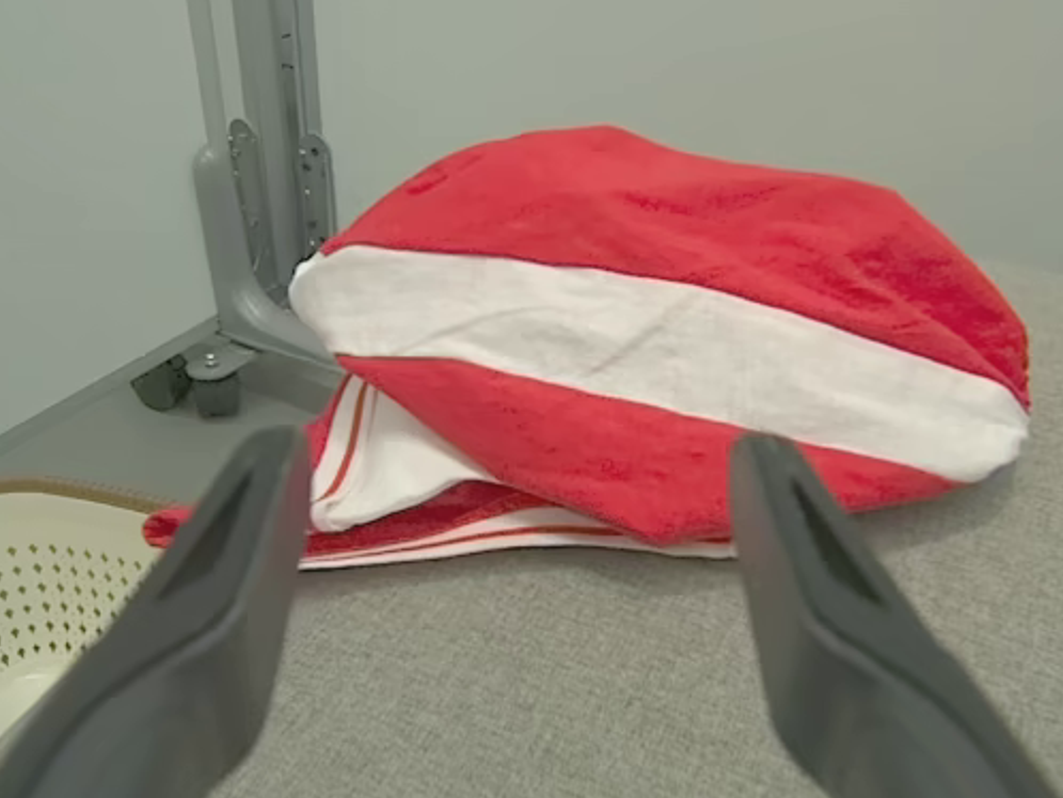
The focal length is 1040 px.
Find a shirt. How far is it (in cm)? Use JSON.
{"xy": [658, 312], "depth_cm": 30.5}
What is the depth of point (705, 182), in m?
0.329
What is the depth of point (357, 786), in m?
0.249
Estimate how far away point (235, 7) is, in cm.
96.2
